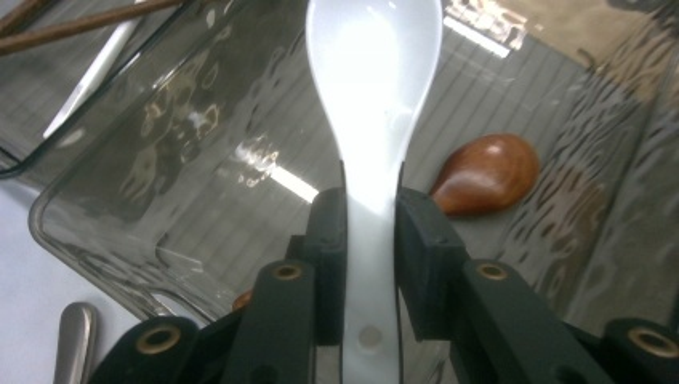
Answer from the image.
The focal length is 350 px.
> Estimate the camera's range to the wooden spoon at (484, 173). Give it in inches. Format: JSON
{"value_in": 7.0}
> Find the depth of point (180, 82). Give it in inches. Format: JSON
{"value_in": 5.8}
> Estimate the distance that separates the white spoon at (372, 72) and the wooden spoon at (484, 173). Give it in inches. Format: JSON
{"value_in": 4.7}
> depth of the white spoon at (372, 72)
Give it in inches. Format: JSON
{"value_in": 3.2}
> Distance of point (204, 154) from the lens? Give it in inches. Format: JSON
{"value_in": 7.7}
